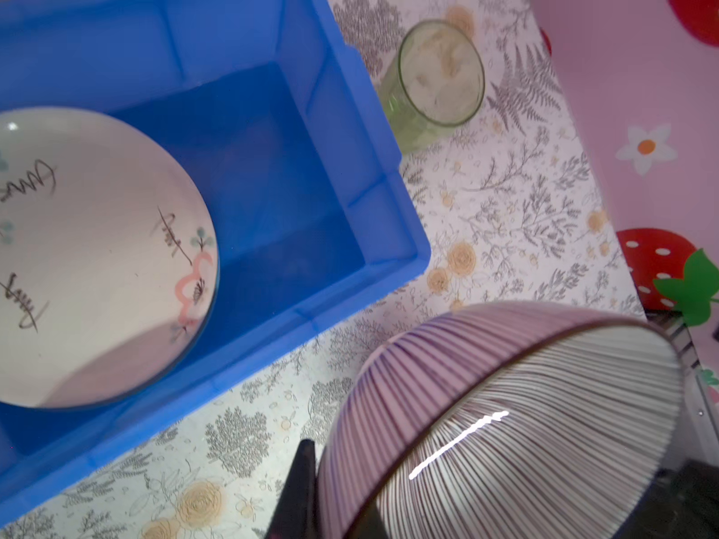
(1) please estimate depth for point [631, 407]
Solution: About 10.3 centimeters from the camera.
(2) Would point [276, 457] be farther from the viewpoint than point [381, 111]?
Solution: Yes.
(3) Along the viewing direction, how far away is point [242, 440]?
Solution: Depth: 27.1 centimeters.
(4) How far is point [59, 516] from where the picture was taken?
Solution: About 21.5 centimeters from the camera.
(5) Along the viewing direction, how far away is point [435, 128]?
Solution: Looks like 26.1 centimeters.
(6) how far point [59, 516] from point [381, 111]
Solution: approx 40.0 centimeters
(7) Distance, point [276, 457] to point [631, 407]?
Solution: Approximately 27.8 centimeters.
